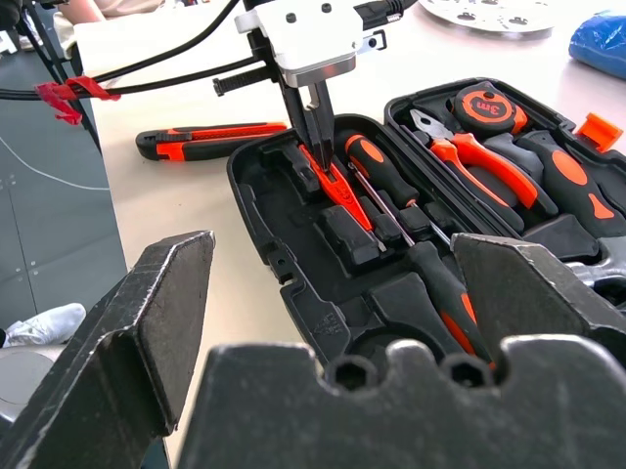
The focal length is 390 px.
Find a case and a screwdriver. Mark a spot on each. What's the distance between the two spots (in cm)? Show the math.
Case: pixel (355, 298), depth ≈ 24.4 cm
Screwdriver: pixel (446, 292), depth ≈ 23.0 cm
Gap in the image plane ≈ 5.3 cm
Depth gap = 24.4 - 23.0 = 1.4 cm
Total distance = sqrt(gap in the image plane^2 + depth gap^2) = sqrt(5.3^2 + 1.4^2) = 5.5 cm
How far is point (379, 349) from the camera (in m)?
0.212
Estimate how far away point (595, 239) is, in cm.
25.9
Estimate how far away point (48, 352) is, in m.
0.381
